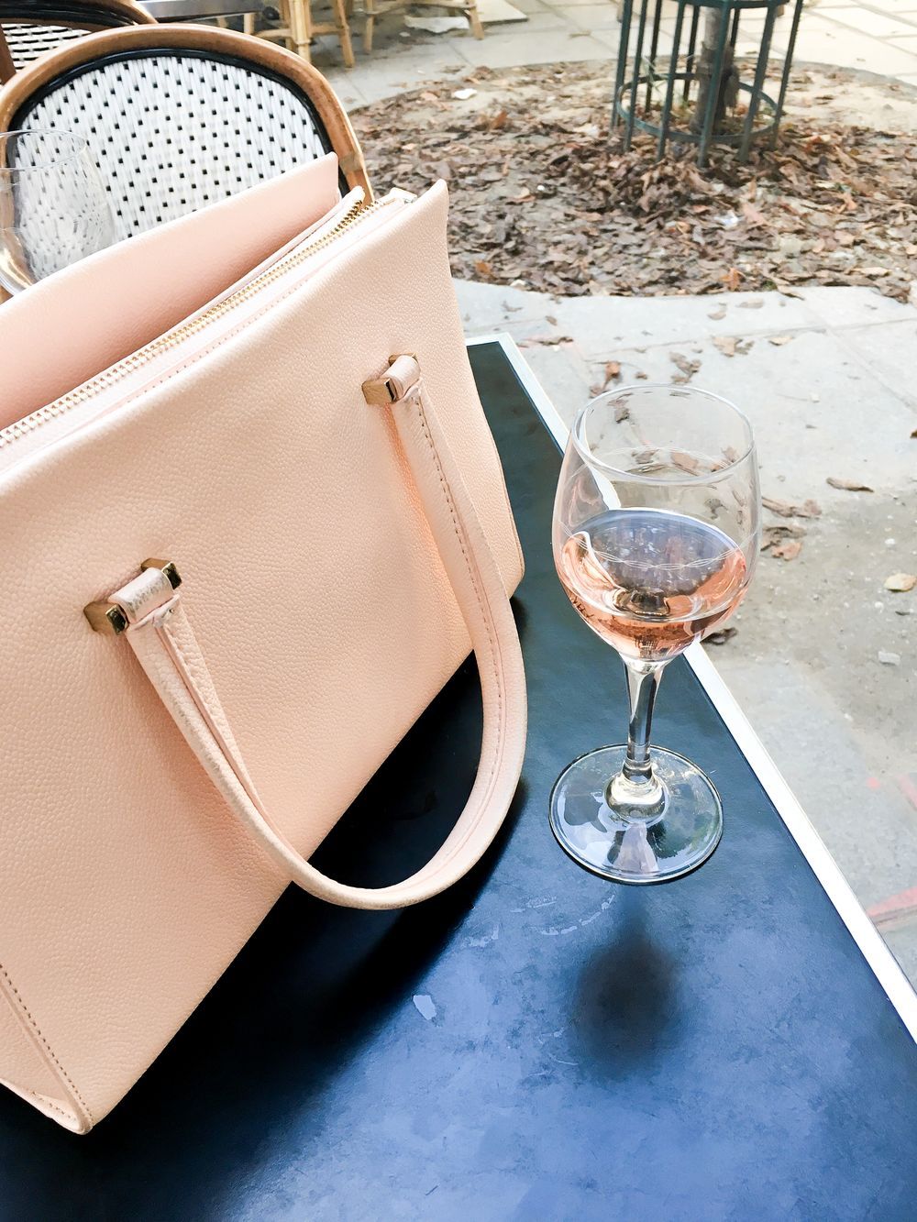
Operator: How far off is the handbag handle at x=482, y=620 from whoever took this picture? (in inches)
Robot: 21.0in
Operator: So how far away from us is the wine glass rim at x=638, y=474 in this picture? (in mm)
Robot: 479mm
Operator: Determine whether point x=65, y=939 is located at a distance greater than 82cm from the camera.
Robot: No
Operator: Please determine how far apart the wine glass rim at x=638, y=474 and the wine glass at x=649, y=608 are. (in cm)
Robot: 4.6cm
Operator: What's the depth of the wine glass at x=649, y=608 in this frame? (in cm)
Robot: 46.9cm
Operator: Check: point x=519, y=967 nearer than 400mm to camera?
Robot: No
